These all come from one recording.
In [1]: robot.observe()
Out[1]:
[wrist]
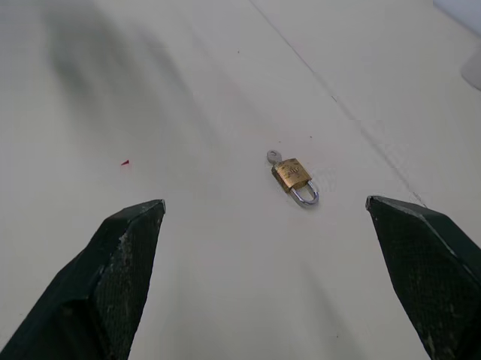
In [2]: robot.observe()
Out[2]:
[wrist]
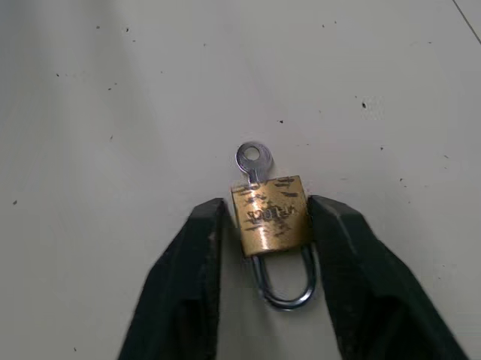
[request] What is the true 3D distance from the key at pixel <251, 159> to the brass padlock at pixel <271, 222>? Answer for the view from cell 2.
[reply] 28 mm
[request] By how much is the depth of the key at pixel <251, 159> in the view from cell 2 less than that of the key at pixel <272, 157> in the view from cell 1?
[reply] 120 mm
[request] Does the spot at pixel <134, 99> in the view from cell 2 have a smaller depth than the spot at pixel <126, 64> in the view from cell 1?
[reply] yes
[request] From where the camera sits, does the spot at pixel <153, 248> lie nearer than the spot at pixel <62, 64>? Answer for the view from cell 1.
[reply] yes
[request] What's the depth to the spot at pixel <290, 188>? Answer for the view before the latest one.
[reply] 215 mm
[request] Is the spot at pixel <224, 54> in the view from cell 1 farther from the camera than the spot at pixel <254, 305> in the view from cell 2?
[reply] yes
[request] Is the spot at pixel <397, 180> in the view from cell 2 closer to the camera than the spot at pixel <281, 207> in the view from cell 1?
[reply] yes
